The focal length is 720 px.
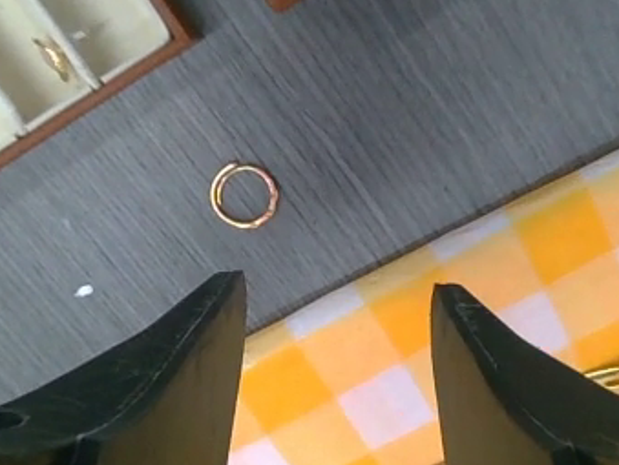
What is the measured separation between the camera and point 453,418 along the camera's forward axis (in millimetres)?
113

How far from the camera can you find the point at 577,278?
230 millimetres

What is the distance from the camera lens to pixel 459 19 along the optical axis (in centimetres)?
21.1

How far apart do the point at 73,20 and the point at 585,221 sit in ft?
0.54

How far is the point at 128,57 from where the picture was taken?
8.16 inches

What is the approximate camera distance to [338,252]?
232 millimetres

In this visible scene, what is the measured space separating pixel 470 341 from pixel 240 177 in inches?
5.16

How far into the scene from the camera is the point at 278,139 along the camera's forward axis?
0.22m

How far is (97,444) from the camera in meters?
0.07

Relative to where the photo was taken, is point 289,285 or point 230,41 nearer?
point 230,41

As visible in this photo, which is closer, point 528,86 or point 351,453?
point 528,86

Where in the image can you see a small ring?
(245, 194)

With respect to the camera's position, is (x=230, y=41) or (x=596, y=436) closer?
(x=596, y=436)

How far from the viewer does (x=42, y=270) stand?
23.1 centimetres

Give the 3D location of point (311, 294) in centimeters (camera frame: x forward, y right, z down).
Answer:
(23.6, 0.1, 2.0)

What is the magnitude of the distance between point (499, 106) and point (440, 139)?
21mm

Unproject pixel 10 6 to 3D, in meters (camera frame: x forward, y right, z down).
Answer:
(0.196, -0.081, -0.062)

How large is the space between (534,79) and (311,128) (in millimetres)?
71
